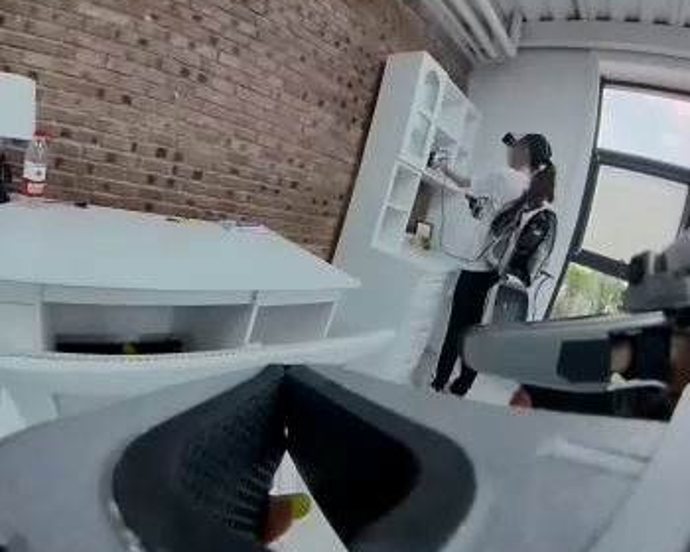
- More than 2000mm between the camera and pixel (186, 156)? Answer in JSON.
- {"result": false}
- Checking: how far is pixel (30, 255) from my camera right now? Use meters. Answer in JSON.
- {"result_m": 0.382}
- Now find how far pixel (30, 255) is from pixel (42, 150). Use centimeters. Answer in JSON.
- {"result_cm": 38.1}
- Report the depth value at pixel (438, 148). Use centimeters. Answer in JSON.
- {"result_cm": 188.0}
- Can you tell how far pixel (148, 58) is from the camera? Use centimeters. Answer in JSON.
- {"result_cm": 76.1}
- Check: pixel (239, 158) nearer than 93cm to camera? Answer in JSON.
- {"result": false}
